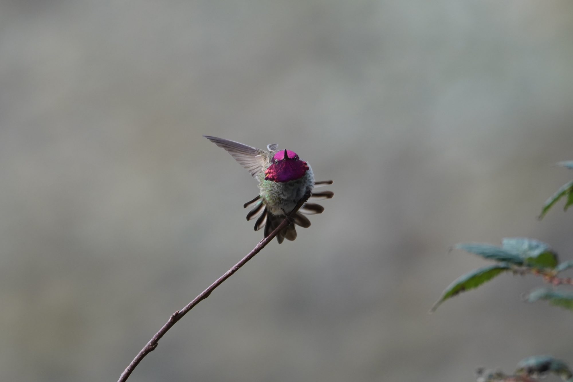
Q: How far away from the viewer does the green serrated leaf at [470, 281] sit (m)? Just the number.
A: 0.419
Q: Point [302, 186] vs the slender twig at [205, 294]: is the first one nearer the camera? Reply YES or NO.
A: NO.
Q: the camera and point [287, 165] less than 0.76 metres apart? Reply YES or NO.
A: YES.
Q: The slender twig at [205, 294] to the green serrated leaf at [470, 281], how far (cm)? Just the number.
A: 15.0
